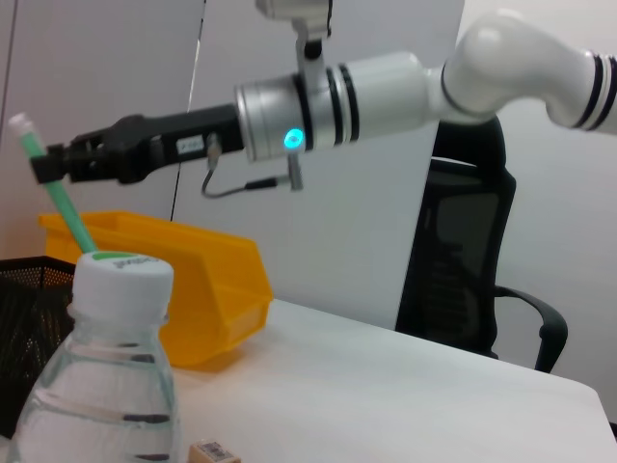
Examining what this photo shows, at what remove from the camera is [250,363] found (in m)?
0.625

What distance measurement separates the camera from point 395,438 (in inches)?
20.25

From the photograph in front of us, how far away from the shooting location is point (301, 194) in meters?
0.919

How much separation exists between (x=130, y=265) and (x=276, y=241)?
74.1 centimetres

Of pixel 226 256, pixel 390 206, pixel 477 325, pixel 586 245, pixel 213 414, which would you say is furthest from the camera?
pixel 586 245

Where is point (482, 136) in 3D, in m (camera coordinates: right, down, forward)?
(0.572, -0.310, 1.869)

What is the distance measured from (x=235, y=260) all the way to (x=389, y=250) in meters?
0.312

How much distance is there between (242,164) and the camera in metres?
0.936

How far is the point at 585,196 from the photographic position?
2372 millimetres

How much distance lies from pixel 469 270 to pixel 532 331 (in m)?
0.772

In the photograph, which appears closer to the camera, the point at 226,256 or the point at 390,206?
the point at 226,256

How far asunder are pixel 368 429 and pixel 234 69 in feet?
2.005

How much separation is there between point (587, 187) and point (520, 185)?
0.826 ft

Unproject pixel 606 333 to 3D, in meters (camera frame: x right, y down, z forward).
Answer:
(1.245, 0.405, 2.421)

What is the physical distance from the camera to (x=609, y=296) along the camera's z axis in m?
2.398

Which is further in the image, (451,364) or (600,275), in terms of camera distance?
(600,275)

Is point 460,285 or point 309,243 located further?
point 460,285

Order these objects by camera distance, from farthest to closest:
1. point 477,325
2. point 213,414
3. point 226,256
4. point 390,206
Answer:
point 477,325, point 390,206, point 226,256, point 213,414

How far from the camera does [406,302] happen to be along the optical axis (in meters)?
1.905

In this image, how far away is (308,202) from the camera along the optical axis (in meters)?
0.918

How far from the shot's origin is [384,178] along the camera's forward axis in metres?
0.891

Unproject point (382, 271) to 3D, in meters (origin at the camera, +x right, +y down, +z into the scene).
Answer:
(0.124, 0.058, 0.904)

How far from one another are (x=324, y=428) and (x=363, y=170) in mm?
476
